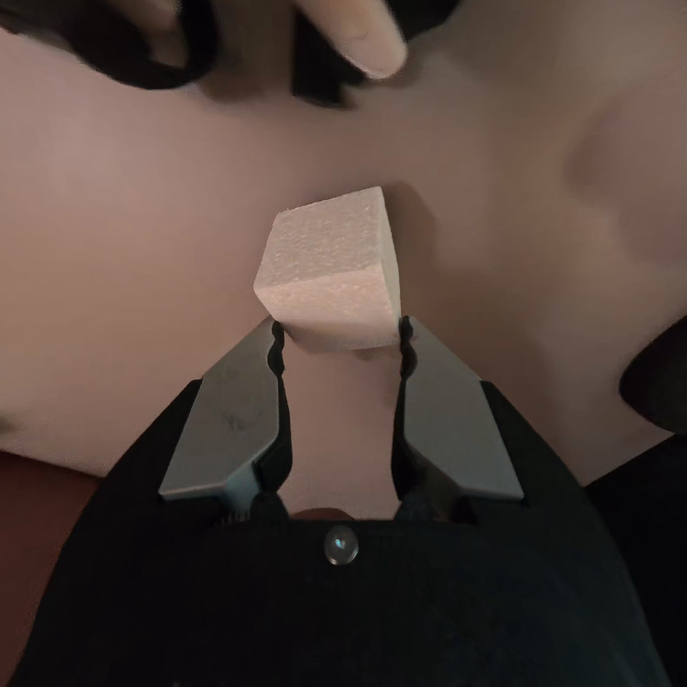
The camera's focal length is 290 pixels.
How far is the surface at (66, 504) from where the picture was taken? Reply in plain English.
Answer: Estimated at 24.0 cm.
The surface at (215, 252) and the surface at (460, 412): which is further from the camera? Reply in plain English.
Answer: The surface at (215, 252), by depth.
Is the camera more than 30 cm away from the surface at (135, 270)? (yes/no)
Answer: no
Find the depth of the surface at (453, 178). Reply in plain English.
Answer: The camera is 15.0 cm from the surface at (453, 178).
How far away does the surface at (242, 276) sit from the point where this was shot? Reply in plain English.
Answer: Estimated at 17.1 cm.
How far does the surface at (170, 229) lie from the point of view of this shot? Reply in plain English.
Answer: 15.5 cm or so.
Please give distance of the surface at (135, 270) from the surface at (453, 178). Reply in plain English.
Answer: Just about 18.3 cm.
